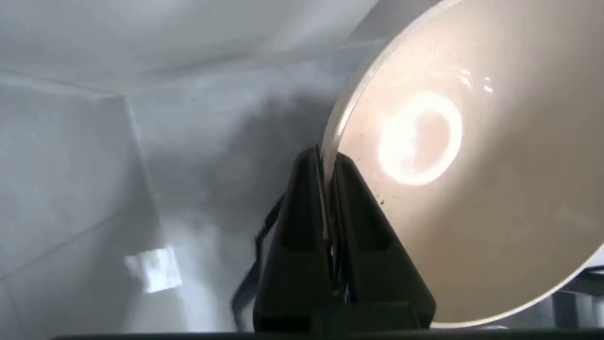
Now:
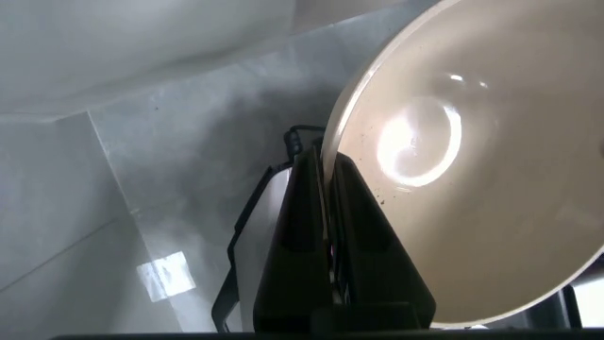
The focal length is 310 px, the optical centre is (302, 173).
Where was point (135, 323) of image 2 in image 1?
[149, 306]
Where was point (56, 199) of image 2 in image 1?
[95, 175]
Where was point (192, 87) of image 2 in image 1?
[230, 83]
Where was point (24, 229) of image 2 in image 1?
[69, 200]
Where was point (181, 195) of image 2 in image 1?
[205, 186]
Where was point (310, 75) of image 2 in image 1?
[343, 85]
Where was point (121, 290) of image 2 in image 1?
[140, 272]
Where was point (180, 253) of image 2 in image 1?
[196, 243]
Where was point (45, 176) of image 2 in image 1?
[89, 151]
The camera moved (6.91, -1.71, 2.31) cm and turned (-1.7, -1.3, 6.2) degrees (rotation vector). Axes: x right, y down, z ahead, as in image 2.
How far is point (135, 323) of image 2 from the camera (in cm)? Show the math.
Same point in image 1: (149, 306)
Lens distortion: small
Without the rotation = (149, 306) rotated by (1.7, 1.3, -6.2) degrees = (174, 309)
Parallax in x = 174 − 135 = 39 px
Pixels from centre = 174 − 302 = -128 px
Depth = (focal length × move right − pixels from centre × move ahead) ÷ parallax = (310 × 6.91 − (-128) × 2.31) ÷ 39 = (2142.1 − (-295.68)) ÷ 39 = 2437.78 ÷ 39 = 62.5 cm
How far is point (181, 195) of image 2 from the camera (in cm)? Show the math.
Same point in image 1: (205, 186)
Lens distortion: small
Without the rotation = (205, 186) rotated by (1.7, 1.3, -6.2) degrees = (214, 187)
Parallax in x = 214 − 181 = 33 px
Pixels from centre = 214 − 302 = -88 px
Depth = (focal length × move right − pixels from centre × move ahead) ÷ parallax = (310 × 6.91 − (-88) × 2.31) ÷ 33 = (2142.1 − (-203.28)) ÷ 33 = 2345.38 ÷ 33 = 71.1 cm
